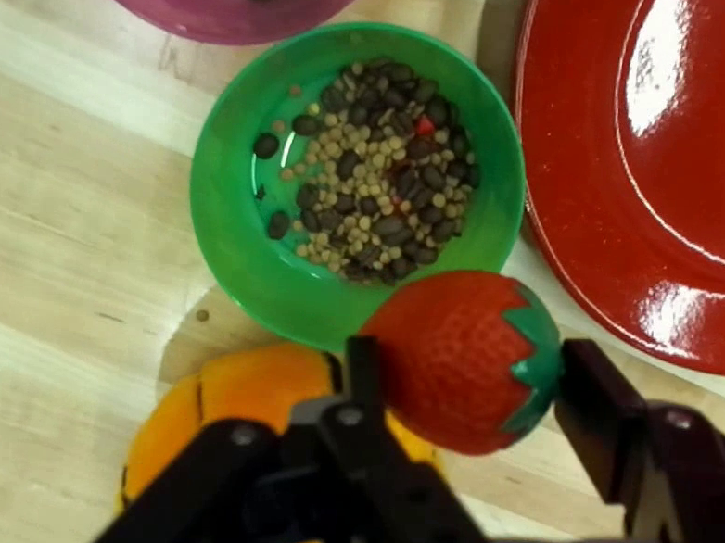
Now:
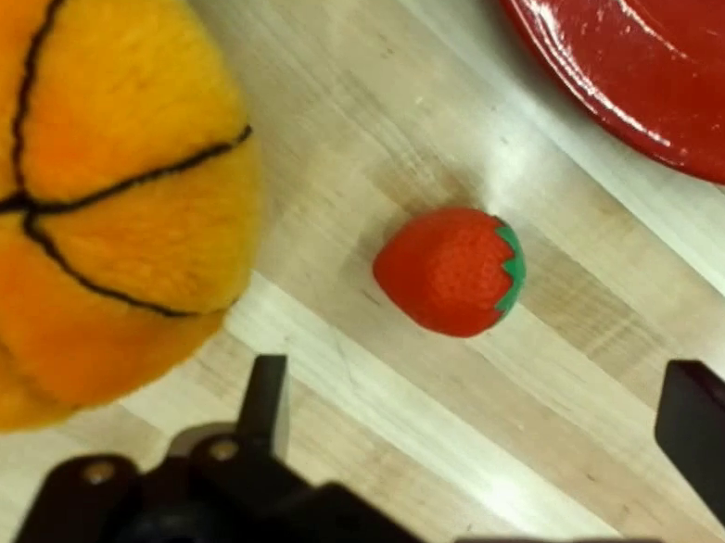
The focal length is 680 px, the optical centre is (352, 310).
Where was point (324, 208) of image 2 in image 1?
hidden
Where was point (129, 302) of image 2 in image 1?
out of view
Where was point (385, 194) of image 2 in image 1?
hidden
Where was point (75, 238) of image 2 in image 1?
out of view
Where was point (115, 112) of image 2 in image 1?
hidden
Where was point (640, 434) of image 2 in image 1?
out of view
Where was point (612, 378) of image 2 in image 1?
hidden
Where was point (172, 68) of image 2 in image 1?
hidden
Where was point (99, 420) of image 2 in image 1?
out of view
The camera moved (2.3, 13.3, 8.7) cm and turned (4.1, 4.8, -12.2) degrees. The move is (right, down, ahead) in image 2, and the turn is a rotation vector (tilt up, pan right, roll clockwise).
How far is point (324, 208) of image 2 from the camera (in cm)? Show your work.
Match in image 1: hidden, so can't triangulate
Depth by eye ~ 25.4 cm
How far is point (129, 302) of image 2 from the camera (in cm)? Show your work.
Match in image 1: out of view, so can't triangulate
Depth by eye ~ 16.1 cm
